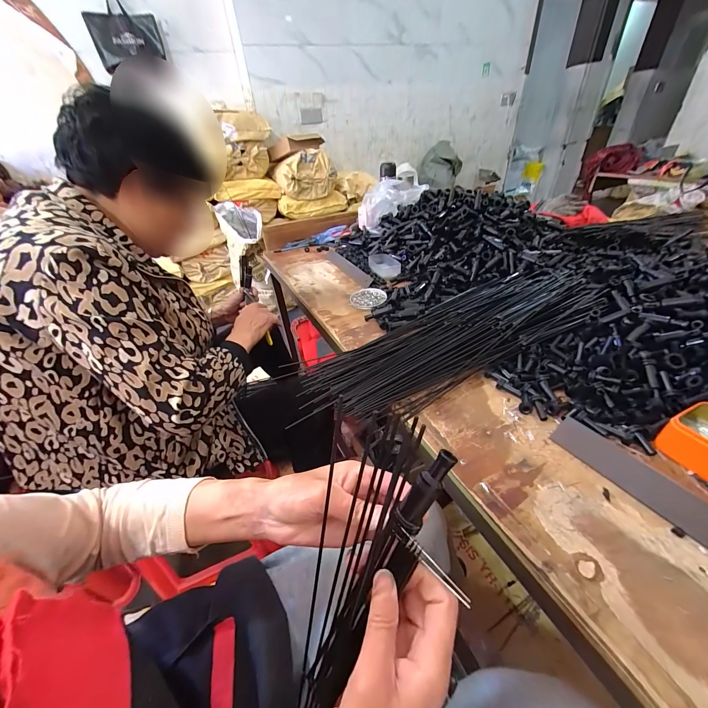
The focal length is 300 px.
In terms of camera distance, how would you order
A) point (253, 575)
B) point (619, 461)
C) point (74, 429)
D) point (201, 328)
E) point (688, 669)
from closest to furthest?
point (688, 669), point (619, 461), point (253, 575), point (74, 429), point (201, 328)

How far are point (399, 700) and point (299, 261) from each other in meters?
1.015

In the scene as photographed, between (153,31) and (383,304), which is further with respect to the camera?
(153,31)

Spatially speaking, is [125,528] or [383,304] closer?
[125,528]

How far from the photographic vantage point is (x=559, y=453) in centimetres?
38.9

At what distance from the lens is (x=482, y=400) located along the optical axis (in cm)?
47.4

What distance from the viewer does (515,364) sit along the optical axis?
51.0 centimetres

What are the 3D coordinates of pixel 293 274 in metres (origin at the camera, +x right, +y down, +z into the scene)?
(-0.192, -0.250, 0.950)

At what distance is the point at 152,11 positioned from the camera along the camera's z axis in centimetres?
170.2

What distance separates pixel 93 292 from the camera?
1.387 feet

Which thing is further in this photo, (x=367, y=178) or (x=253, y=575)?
(x=367, y=178)

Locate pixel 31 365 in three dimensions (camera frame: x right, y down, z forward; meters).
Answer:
(-0.478, 0.017, 0.447)

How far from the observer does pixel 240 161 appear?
191.5 cm

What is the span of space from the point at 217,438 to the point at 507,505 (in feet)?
1.770

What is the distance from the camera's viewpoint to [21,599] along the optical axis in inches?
6.66

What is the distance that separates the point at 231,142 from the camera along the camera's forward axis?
1.887 metres

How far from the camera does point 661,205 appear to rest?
1.580 meters

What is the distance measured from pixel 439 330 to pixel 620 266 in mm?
431

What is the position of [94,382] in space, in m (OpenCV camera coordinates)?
(-0.416, 0.046, 0.484)

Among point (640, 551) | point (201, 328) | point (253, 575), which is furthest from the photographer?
point (201, 328)

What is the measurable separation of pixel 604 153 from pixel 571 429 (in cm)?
228.4

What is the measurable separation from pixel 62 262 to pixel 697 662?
0.775 meters

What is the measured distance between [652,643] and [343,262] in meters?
0.919
